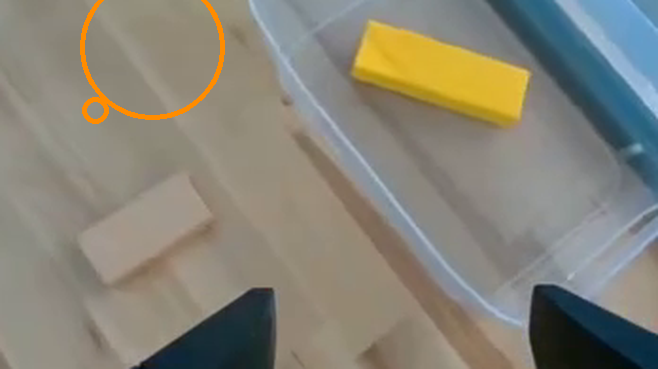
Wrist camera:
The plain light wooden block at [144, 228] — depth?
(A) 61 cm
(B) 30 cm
B

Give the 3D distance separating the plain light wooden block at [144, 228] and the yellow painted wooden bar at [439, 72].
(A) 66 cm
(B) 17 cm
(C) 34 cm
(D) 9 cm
B

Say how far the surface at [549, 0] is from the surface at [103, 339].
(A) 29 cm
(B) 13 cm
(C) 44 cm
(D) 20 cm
A

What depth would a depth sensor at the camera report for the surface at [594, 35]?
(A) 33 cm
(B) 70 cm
A

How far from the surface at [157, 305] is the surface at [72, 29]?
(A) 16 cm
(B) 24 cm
A

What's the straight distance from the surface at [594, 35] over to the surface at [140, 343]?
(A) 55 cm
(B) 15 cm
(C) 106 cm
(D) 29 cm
D

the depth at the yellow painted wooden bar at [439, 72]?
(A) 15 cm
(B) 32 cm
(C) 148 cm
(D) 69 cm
B

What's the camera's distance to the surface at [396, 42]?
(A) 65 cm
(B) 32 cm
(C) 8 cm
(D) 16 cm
B

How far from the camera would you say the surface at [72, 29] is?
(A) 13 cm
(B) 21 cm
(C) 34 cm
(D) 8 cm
C

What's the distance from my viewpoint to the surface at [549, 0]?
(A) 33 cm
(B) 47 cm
A

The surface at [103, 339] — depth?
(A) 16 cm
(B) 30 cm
B

